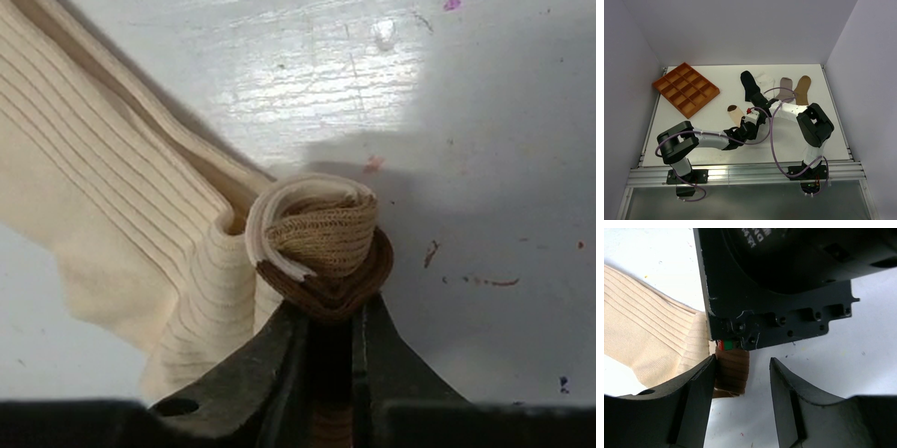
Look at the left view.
> Depth estimate for the tight curl seen at (324, 250), please.
[1] 13cm [2] 25cm
[1] 13cm
